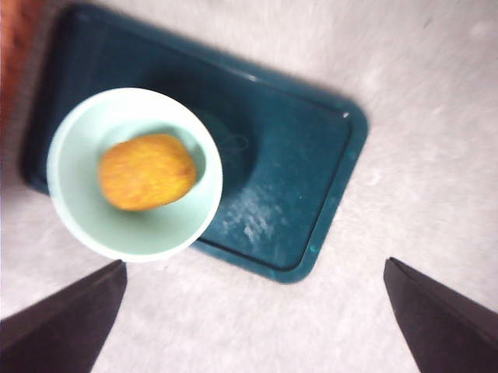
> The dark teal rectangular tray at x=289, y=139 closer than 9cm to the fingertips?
No
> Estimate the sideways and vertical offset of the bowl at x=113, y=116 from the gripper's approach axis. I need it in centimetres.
The gripper should go 10.6cm to the left and 2.5cm up.
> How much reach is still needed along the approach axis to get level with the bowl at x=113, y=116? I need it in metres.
0.159m from the fingertips.
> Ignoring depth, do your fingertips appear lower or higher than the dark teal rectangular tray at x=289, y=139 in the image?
In the image, the fingertips appear lower than the dark teal rectangular tray at x=289, y=139.
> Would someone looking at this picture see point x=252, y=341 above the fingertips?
No.
